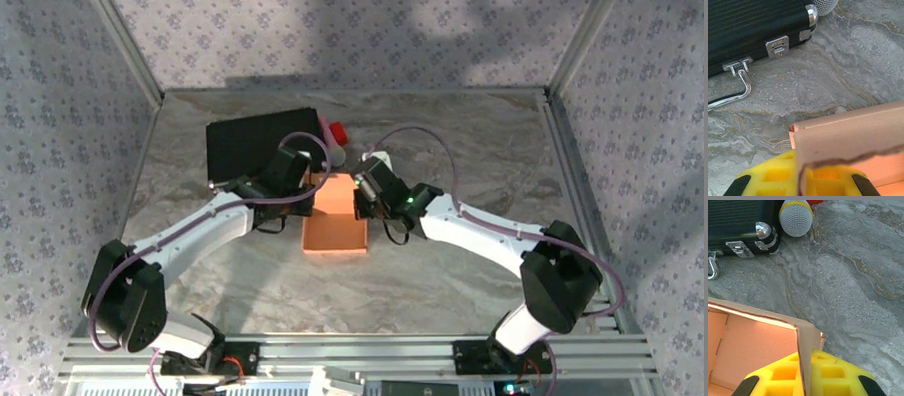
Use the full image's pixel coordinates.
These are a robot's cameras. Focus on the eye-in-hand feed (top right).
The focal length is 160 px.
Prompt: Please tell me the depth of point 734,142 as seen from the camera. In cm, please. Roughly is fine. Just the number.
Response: 20

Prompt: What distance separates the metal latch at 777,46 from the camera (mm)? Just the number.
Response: 181

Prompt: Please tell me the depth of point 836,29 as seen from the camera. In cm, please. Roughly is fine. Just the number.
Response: 24

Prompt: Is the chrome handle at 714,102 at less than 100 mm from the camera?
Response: No.

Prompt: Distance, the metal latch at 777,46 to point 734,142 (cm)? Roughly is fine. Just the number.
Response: 13

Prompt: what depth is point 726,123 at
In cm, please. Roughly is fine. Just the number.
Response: 20

